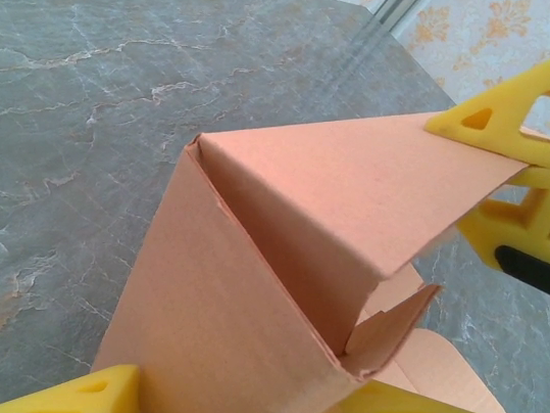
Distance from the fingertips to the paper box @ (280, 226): 5 cm.
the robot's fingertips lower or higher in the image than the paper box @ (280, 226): Lower.
